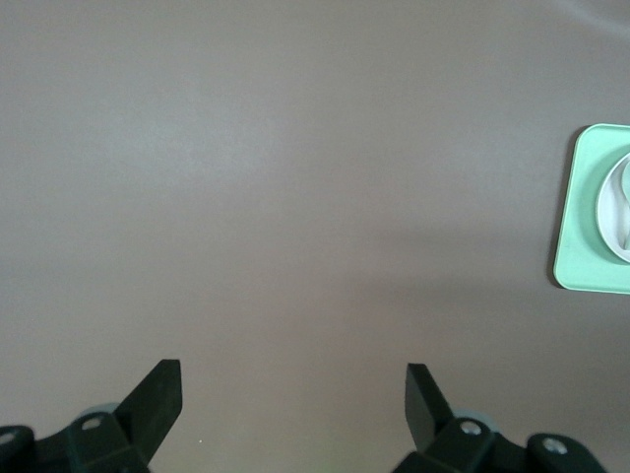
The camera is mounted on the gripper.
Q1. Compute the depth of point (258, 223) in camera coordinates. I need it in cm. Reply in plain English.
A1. In this image, the depth of point (258, 223) is roughly 61.4 centimeters.

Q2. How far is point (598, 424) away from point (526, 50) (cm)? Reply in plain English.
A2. The 3D distance between point (598, 424) and point (526, 50) comes to 64.3 centimeters.

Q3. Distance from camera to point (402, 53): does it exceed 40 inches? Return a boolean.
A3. False

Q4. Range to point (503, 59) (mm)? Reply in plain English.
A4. The range from the camera to point (503, 59) is 583 millimeters.

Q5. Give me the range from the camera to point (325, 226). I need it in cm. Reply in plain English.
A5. Point (325, 226) has a depth from the camera of 61.5 centimeters.

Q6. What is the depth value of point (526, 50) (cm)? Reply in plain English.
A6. The estimated depth of point (526, 50) from the camera is 58.1 centimeters.

